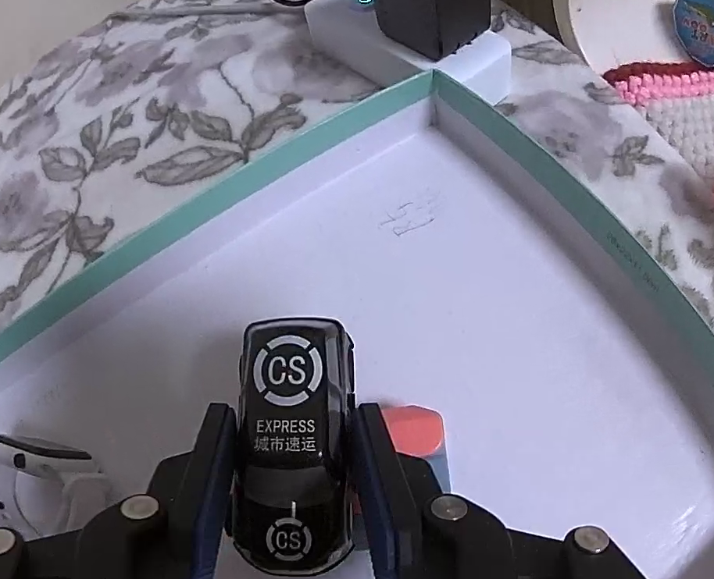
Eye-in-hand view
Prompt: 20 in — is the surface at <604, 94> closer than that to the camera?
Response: yes

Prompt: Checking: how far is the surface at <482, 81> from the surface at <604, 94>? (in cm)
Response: Roughly 7.4 cm in a straight line.

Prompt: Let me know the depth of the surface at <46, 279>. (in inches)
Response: 8.3 in, roughly.

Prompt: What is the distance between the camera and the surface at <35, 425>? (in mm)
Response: It's 170 mm away.

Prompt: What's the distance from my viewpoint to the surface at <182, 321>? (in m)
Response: Somewhere near 0.183 m.

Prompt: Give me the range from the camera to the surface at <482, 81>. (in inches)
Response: Depth: 7.8 in.

